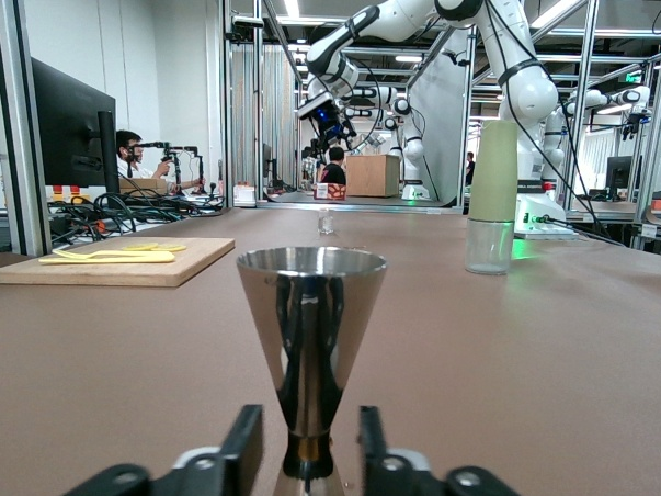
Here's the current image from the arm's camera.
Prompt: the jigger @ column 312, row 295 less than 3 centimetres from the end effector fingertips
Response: No.

